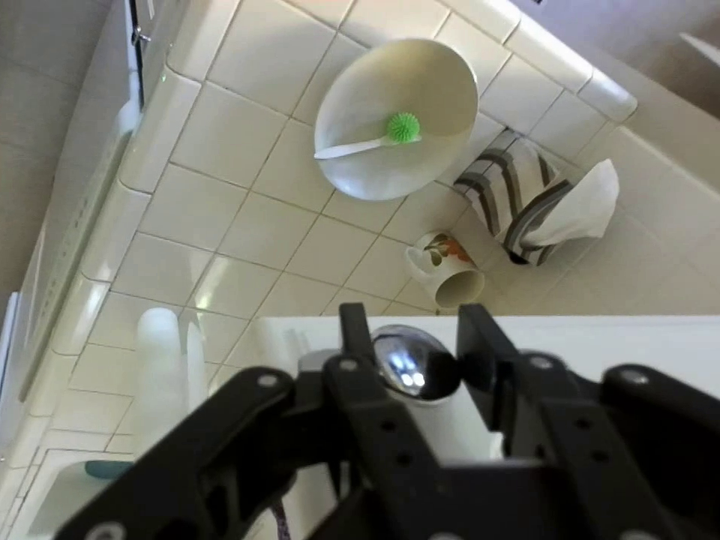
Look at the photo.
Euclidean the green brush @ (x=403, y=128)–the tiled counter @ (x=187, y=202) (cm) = 29.1
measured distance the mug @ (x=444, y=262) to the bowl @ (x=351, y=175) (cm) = 20.1
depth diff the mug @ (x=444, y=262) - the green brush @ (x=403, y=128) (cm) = 12.1
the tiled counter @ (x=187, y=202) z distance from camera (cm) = 69.5
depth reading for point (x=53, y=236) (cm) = 111.0
